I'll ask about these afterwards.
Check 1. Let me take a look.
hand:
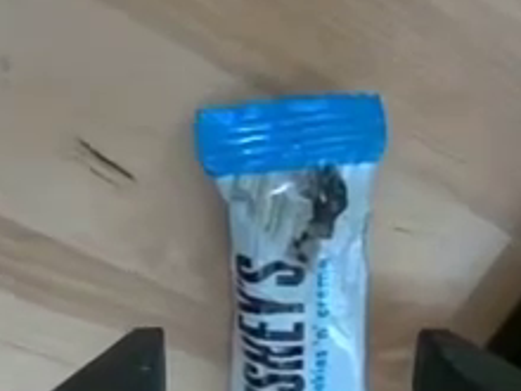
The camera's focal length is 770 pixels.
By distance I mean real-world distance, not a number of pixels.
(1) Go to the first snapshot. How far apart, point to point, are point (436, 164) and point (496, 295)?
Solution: 3.7 cm
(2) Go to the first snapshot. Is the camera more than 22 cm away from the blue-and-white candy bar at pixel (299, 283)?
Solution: no
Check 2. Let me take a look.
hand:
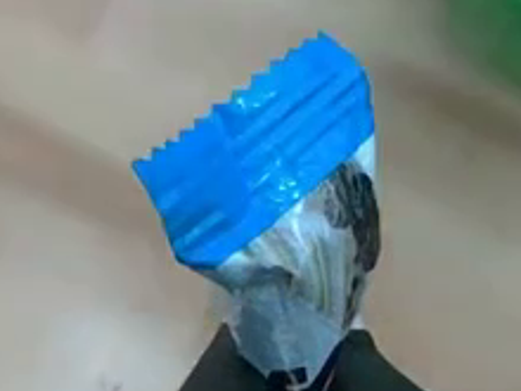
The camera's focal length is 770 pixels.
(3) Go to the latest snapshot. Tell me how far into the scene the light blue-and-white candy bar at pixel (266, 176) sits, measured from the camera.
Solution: 8.7 cm
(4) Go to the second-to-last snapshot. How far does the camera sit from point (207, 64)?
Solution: 14.2 cm
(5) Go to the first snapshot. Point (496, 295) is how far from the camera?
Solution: 17.4 cm
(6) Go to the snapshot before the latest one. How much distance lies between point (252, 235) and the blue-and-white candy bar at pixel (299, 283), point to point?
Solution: 1.3 cm
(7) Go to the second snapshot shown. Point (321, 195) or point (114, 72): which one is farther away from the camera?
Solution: point (114, 72)
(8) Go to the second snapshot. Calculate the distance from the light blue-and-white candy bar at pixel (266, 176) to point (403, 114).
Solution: 19.5 cm
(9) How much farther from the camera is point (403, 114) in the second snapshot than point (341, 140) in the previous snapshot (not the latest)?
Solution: 13.5 cm
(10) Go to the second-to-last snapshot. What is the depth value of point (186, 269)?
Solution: 15.6 cm
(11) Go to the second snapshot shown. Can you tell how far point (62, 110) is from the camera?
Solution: 27.4 cm
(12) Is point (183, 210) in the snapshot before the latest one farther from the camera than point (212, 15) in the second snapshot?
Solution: no
